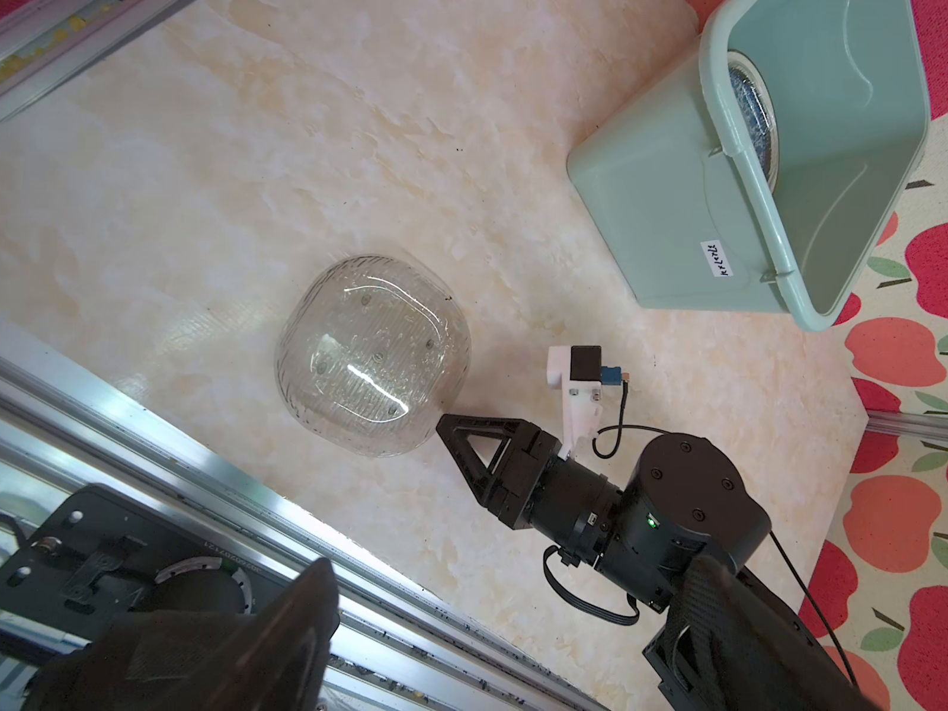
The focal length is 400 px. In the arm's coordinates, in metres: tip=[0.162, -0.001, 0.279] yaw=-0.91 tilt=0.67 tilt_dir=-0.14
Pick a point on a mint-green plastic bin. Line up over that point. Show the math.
Mint-green plastic bin: at (649, 204)
Where the gripper would land: (347, 408)
Offset right in the picture ≈ 0.259 m
Offset up in the picture ≈ 0.172 m
Picture right, in the arm's axes = (cos(yaw), sin(yaw)) = (cos(-0.91), sin(-0.91)) = (0.614, -0.790)
Picture up, in the arm's axes = (-sin(yaw), cos(yaw)) = (0.790, 0.614)
Move = offset right · picture right + offset up · picture up = 0.259 · (0.614, -0.790) + 0.172 · (0.790, 0.614) = (0.295, -0.099) m
Goal = tip + move = (0.162, -0.001) + (0.295, -0.099) = (0.457, -0.100) m
Length of the move = √(0.295² + (-0.099)²) = 0.311 m
Lined up before the move (within 0.02 m)? 0.311 ≥ 0.02, so no
